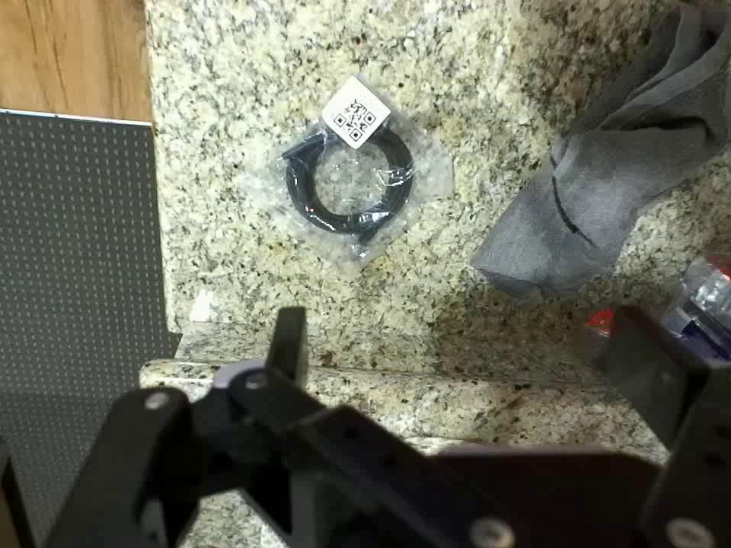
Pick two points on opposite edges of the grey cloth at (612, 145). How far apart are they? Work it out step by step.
Physical span ≈ 11.7 cm
Edge pixels: (577, 116), (669, 193)
Span in the image = √((669 - 577)² + (193 - 116)²) = 120 px
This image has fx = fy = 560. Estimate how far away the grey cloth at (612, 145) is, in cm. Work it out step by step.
Depth = focal length · physical span / span in the image = 560 · 11.7 / 120 = 54.6 cm
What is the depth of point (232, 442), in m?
0.113
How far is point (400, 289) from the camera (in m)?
0.676
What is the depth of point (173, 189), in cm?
60.1
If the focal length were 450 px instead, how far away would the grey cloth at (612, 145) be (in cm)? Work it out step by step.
Depth = focal length · physical span / span in the image = 450 · 11.7 / 120 = 43.9 cm
